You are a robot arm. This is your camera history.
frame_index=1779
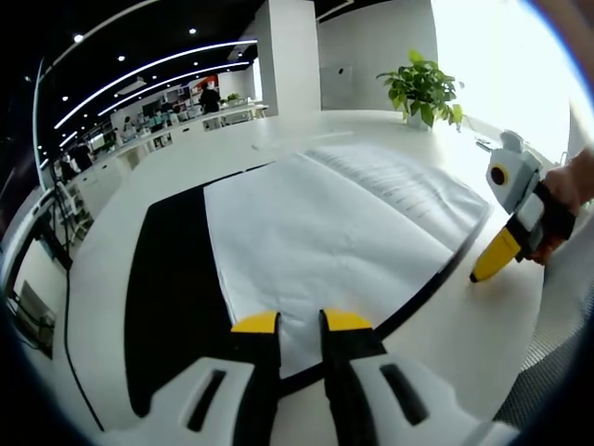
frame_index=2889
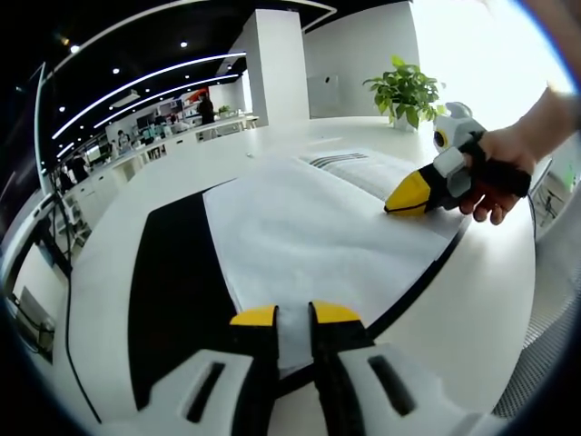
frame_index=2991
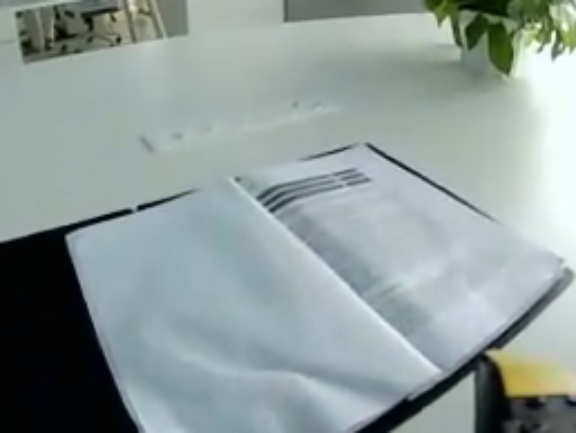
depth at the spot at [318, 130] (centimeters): 63.6
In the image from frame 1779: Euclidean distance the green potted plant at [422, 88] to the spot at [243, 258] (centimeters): 86.3
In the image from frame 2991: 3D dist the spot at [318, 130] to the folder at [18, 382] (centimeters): 48.7
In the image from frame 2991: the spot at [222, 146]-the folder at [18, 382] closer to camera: folder at [18, 382]
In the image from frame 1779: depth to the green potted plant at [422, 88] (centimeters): 52.2
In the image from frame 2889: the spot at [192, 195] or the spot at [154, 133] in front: spot at [192, 195]
